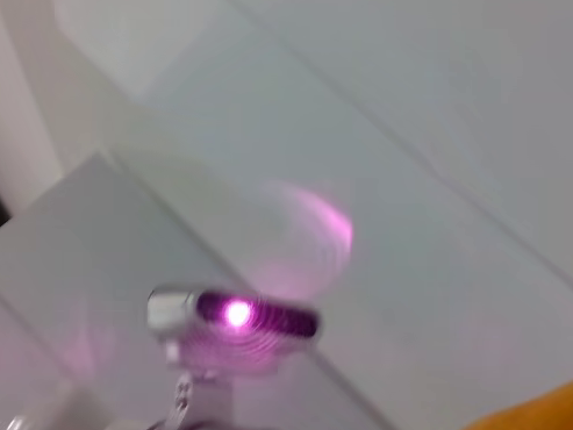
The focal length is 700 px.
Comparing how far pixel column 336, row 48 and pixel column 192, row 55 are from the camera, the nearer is pixel column 336, row 48.
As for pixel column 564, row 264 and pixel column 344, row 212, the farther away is pixel column 344, row 212.
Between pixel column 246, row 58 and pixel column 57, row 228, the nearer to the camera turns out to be pixel column 246, row 58.
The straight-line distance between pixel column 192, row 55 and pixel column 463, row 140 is 14.1 inches.
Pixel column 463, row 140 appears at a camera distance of 22.9 inches.
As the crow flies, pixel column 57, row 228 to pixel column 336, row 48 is 32.5 inches.
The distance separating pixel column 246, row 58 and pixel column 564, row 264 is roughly 14.4 inches.
